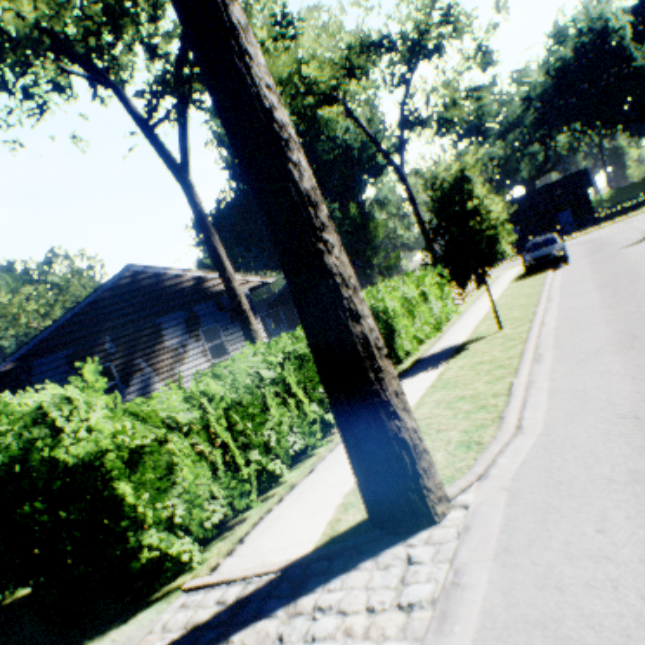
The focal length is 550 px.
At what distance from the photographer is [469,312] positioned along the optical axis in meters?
23.0

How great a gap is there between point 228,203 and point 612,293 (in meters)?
64.3

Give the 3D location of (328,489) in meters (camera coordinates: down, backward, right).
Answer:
(2.42, -7.72, 0.08)

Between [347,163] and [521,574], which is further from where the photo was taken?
[347,163]

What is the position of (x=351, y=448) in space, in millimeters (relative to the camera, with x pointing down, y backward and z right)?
(1354, -5779, 294)

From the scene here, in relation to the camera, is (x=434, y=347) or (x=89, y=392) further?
(x=434, y=347)

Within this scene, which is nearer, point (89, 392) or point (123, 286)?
point (89, 392)

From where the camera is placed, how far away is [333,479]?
26.6ft

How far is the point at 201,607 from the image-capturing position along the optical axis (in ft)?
18.4

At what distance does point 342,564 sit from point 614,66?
71.6 meters

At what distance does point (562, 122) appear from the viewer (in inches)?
2912

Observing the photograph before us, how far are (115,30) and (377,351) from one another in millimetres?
21789

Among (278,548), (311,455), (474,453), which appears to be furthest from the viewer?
(311,455)

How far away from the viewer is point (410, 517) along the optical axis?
18.3 ft

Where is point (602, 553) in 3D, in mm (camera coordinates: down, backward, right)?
(1794, -4175, 2148)

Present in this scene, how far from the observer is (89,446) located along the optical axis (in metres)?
6.35

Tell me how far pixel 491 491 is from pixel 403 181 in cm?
3294

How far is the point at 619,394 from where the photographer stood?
7637 millimetres

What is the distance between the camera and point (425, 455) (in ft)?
19.1

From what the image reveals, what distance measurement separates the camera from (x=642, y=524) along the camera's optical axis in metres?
4.39

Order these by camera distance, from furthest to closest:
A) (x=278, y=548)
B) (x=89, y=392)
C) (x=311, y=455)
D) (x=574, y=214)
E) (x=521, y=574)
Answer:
(x=574, y=214)
(x=311, y=455)
(x=89, y=392)
(x=278, y=548)
(x=521, y=574)

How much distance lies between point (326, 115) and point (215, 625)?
35.2 metres

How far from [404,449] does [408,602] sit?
5.36ft
